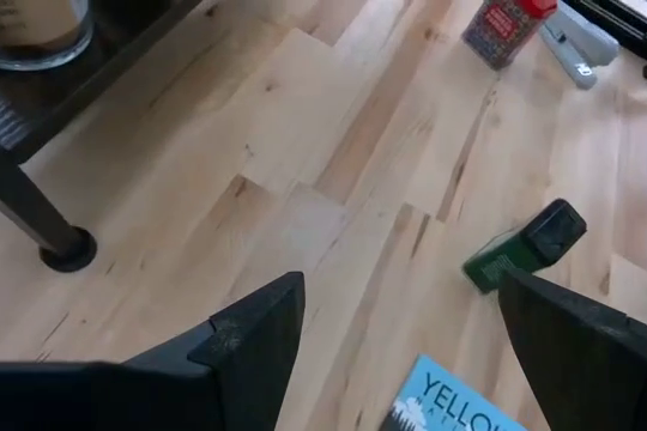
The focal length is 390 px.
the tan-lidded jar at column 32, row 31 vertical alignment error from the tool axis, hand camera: 2.9 inches up
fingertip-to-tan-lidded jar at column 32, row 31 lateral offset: 5.9 inches left
